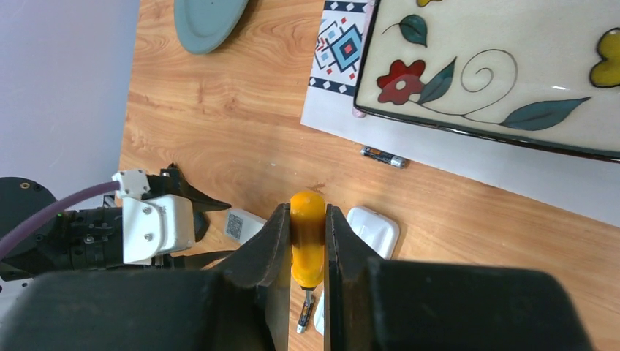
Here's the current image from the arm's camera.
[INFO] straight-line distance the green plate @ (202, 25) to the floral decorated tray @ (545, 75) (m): 0.458
